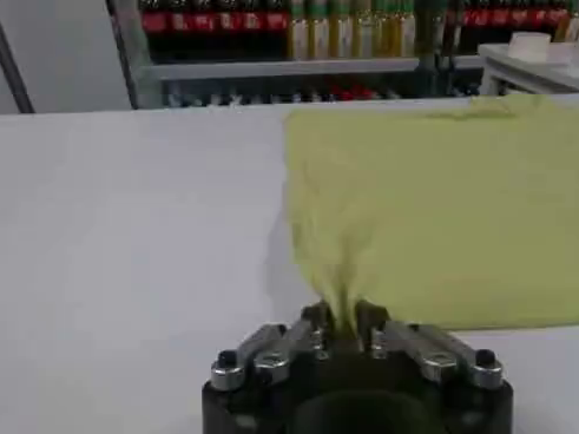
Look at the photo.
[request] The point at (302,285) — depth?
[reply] 0.249 m.
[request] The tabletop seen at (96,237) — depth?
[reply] 0.302 m.
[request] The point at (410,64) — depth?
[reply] 1.317 m.
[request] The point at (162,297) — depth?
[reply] 0.246 m.
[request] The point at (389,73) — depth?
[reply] 1.343 m.
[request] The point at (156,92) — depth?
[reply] 1.331 m.
